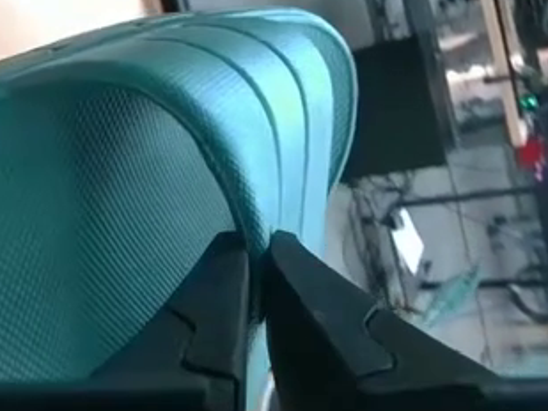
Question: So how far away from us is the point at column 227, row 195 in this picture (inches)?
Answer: 3.9 in.

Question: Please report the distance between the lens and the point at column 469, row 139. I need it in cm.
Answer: 305.2 cm.

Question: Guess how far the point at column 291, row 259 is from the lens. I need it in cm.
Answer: 9.3 cm.

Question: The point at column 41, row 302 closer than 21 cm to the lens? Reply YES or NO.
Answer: YES.

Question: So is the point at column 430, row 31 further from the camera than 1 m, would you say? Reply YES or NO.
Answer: YES.

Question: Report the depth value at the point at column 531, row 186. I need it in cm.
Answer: 312.6 cm.

